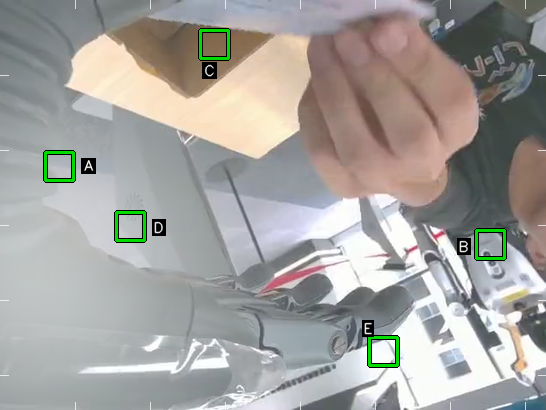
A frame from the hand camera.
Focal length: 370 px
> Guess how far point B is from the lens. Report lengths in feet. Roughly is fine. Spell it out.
Five feet
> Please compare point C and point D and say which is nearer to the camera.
Point C
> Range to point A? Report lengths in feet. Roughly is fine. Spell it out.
Six feet
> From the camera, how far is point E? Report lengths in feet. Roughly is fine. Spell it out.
Fourteen feet
